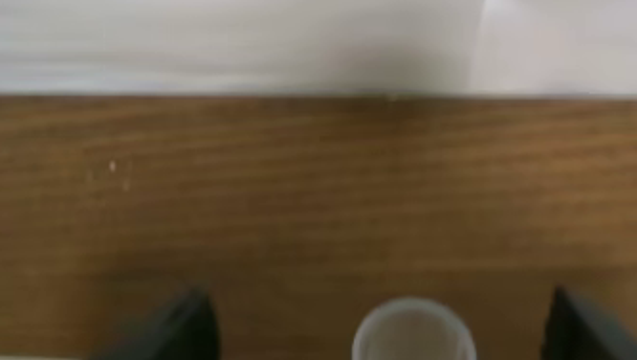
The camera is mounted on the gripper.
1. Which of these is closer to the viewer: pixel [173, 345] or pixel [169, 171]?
Pixel [173, 345].
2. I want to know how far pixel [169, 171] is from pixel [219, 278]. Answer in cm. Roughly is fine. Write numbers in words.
Six centimetres.
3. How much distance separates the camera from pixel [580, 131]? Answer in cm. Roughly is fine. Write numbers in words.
Twenty-six centimetres.
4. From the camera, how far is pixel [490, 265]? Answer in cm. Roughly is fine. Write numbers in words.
Twenty-three centimetres.
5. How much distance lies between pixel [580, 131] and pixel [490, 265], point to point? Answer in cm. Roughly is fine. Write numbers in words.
Eight centimetres.
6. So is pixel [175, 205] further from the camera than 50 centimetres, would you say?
Nope.
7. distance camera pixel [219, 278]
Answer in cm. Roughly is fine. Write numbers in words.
Twenty-four centimetres.
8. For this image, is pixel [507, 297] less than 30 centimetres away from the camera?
Yep.
